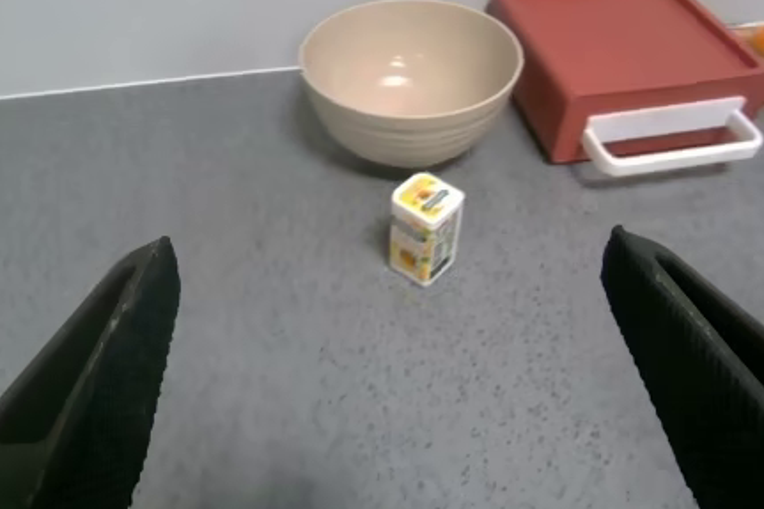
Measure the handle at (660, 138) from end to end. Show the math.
Actual size ≈ 15.7 cm
Edge pixels: (585, 149), (751, 125)
Apparent size = sqrt((751 - 585)^2 + (149 - 125)^2) = 168 px
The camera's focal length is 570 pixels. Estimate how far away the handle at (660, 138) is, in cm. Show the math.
Depth = focal length * actual size / apparent size = 570 * 15.7 / 168 = 53.3 cm
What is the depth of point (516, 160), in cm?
56.0
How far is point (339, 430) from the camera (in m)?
0.396
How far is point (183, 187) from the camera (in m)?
0.554
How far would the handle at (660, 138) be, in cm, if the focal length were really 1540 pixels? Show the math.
Depth = focal length * actual size / apparent size = 1540 * 15.7 / 168 = 143.9 cm
